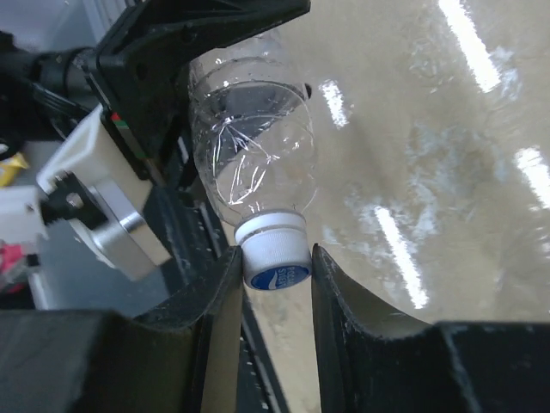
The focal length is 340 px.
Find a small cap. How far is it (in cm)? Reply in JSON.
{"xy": [271, 238], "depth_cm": 13.8}
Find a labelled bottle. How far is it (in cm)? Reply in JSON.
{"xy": [254, 154], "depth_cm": 16.6}
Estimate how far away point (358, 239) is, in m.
0.353
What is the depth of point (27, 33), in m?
0.651
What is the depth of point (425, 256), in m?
0.318
